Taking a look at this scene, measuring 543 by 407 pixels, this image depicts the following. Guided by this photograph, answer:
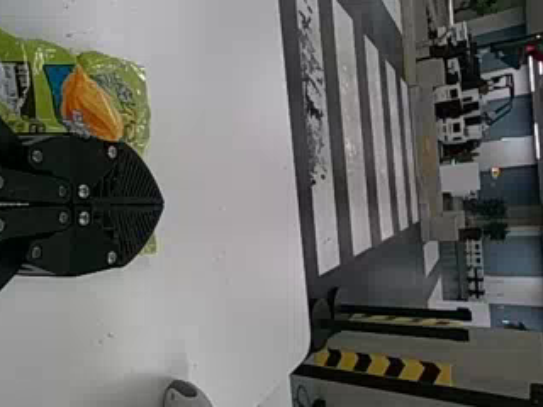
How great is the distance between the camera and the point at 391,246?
4.267 metres

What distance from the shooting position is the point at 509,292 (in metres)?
12.270

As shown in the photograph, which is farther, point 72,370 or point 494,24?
point 494,24

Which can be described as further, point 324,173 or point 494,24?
point 494,24

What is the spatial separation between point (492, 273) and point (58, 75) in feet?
48.288

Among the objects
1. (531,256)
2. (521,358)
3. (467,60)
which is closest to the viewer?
(521,358)

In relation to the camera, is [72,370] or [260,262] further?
[260,262]

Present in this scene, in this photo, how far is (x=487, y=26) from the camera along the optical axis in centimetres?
1245.6

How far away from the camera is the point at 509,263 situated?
12294 mm

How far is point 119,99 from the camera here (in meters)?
0.289

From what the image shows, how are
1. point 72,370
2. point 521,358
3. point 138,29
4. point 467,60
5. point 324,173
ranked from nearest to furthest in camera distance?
point 72,370 → point 138,29 → point 521,358 → point 324,173 → point 467,60

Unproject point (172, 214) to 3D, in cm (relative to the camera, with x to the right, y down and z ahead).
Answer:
(-10.5, 1.2, 38.9)

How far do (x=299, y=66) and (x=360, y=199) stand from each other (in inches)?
56.89

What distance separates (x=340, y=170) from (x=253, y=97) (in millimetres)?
2525

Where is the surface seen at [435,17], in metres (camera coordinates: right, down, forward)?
(4.018, -4.568, 8.959)

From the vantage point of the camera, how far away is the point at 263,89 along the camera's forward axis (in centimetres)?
56.7

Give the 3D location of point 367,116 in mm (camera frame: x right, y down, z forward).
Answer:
(988, -903, 3797)

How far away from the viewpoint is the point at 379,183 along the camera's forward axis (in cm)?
401.1

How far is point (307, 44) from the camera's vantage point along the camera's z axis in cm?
261.6

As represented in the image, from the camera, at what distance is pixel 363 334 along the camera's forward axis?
2.617 metres

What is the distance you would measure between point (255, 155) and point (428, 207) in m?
6.391

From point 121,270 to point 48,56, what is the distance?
0.598 ft

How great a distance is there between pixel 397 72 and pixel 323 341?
14.512 ft
